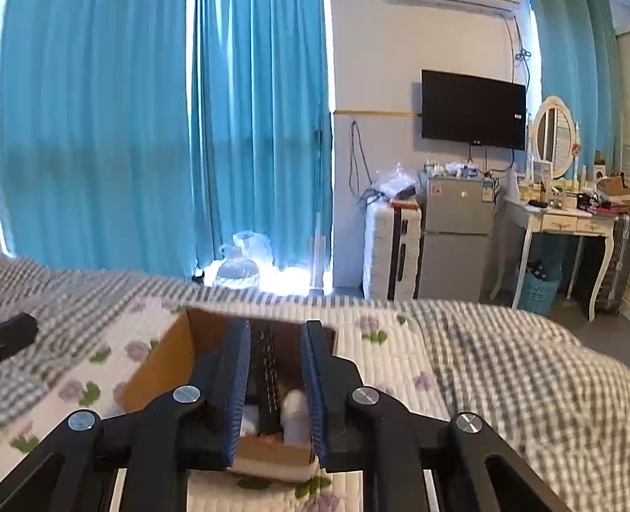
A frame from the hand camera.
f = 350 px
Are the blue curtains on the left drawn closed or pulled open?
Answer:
The blue curtains are drawn closed.
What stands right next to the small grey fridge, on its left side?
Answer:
A white suitcase
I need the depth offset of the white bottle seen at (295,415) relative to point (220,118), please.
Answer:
-1.71 meters.
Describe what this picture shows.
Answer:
A black gripper reaches over a cardboard box on a bed with checked and floral bedding, in a room with blue curtains, a wall-mounted TV, a small fridge, a suitcase and a white dressing table.
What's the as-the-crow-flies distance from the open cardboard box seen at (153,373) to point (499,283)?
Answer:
2.16 meters.
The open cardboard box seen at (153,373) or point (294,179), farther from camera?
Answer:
Point (294,179).
